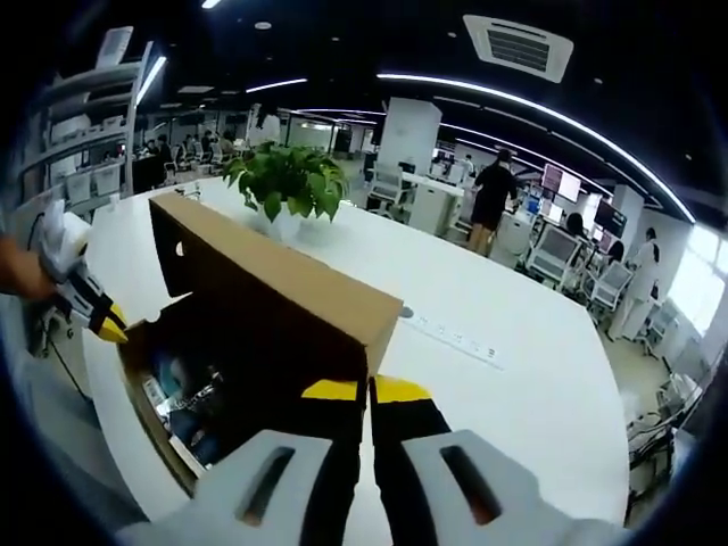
Comparing the potted plant at column 284, row 182 and the surface at column 367, row 201, the more distant object is the surface at column 367, row 201.
Comparing the surface at column 191, row 120 and the surface at column 331, row 283, the more distant object is the surface at column 191, row 120.
Comparing the surface at column 439, row 146 and the surface at column 383, row 225, the more distant object is the surface at column 439, row 146.
